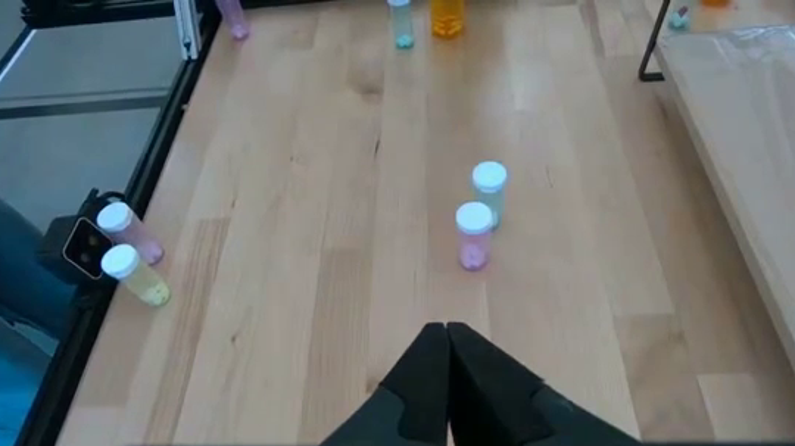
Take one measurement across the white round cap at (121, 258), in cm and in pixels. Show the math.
Actual span: about 2.6 cm
Edges: (109, 274), (131, 247)
Span in pixels = sqrt((131 - 109)^2 + (274 - 247)^2) = 35 px
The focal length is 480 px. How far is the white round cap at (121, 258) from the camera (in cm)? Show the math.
Depth = focal length * actual span / span in pixels = 480 * 2.6 / 35 = 35.7 cm
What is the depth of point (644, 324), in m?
0.354
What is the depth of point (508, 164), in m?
0.458
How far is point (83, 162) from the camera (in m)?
1.823
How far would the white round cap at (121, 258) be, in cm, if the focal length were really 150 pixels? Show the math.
Depth = focal length * actual span / span in pixels = 150 * 2.6 / 35 = 11.1 cm
